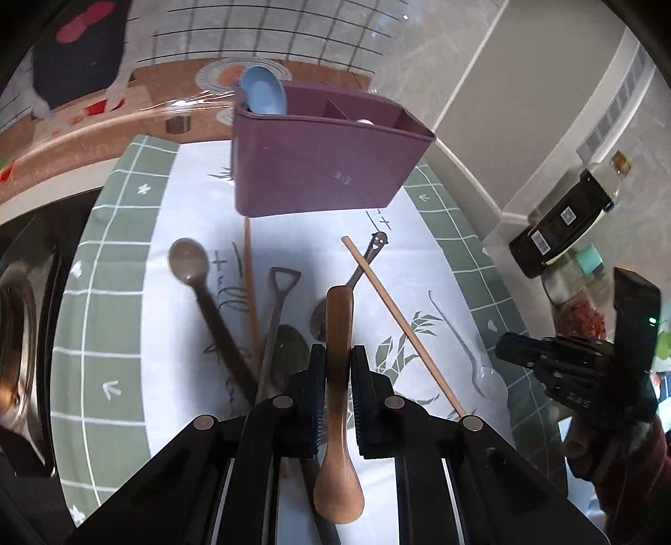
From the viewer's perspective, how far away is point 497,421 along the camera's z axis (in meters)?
0.186

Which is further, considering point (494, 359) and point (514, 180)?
point (514, 180)

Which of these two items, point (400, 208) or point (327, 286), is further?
point (400, 208)

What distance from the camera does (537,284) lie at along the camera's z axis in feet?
1.113

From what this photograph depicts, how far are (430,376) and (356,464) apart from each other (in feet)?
0.312

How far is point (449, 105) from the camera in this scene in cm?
32.4

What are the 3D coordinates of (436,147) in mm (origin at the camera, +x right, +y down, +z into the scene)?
(164, -225, 361)

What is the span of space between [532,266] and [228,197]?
430mm

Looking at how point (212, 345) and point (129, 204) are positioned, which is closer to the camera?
point (212, 345)

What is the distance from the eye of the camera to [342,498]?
9.6 centimetres

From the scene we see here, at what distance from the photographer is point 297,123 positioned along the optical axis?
0.156 metres

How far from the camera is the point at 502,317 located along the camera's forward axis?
25.7 cm

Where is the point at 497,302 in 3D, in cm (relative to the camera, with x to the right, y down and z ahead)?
(19.3, 2.3, 26.7)

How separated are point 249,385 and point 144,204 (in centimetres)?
19.7

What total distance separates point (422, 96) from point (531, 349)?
37.4 centimetres

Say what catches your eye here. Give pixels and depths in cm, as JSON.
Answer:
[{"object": "wooden spoon", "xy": [338, 419], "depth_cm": 11.5}, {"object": "blue spoon", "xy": [263, 95], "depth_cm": 17.5}, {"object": "purple utensil holder", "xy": [319, 164], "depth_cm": 20.0}]

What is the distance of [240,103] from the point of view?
0.143 meters

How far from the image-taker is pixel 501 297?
0.892ft
